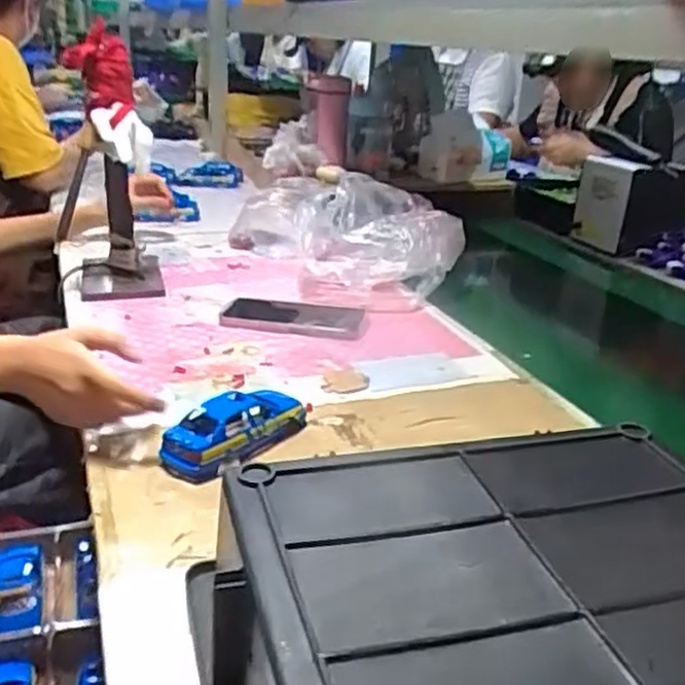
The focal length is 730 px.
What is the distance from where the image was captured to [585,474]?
1.371 ft

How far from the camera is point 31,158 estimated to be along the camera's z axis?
4.553ft

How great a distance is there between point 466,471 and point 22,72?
143.4cm

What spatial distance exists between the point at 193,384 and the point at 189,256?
44.8 cm

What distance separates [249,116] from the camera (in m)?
1.892

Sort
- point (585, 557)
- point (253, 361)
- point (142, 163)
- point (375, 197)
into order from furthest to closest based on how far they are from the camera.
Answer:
point (375, 197) → point (142, 163) → point (253, 361) → point (585, 557)

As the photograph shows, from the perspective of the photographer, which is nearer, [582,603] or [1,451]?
[582,603]

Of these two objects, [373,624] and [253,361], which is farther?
[253,361]

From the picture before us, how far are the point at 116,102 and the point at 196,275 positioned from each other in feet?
0.867

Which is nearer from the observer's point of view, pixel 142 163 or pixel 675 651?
pixel 675 651

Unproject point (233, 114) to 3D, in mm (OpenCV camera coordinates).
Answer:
(-294, -618, 1987)

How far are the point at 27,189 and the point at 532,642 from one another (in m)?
1.370

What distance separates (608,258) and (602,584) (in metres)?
0.978

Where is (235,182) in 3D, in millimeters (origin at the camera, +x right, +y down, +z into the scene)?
(-240, -357, 1633)

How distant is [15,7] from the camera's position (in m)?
1.585

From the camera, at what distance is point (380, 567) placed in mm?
342

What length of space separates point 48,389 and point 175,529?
172 mm

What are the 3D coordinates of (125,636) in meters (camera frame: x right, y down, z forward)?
(-0.123, 0.167, 0.417)

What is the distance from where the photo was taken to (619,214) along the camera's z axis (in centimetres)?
125.5

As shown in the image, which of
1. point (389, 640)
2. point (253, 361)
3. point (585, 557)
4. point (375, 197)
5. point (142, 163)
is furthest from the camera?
point (375, 197)

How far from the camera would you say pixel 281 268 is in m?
1.065

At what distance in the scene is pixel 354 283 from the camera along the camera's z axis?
92.9cm

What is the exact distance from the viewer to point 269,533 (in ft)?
1.157
